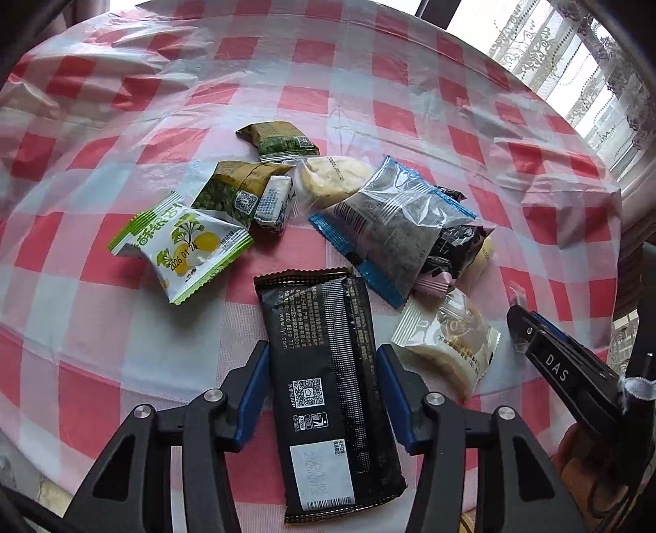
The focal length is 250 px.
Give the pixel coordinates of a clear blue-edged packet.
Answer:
[394, 222]

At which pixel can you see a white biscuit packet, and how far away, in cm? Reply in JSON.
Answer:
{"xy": [445, 336], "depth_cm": 13.3}

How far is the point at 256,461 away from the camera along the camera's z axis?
0.101 metres

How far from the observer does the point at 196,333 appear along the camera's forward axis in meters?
0.120

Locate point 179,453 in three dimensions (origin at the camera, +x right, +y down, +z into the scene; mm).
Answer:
(-75, 89, 94)

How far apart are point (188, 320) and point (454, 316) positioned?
0.512ft

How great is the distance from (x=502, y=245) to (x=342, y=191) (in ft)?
0.598

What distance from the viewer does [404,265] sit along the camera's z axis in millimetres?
140

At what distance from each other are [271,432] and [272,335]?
0.169 feet

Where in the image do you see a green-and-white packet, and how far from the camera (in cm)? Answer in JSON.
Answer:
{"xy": [183, 242], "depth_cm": 11.5}

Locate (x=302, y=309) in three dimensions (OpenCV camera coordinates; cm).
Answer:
(-1.0, 1.2, 11.5)

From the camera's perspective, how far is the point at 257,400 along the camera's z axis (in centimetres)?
8.6

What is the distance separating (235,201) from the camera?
0.136 metres

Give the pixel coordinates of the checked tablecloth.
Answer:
(103,369)

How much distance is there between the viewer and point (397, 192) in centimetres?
14.8

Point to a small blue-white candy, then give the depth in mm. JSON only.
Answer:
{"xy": [275, 199], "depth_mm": 139}

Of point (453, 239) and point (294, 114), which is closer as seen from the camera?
point (453, 239)

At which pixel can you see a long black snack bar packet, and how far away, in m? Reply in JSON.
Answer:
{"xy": [328, 386], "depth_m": 0.102}

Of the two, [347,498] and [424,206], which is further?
[424,206]

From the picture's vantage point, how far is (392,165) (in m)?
0.166

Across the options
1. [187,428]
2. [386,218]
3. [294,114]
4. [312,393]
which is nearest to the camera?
[187,428]

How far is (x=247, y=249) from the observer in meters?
0.147
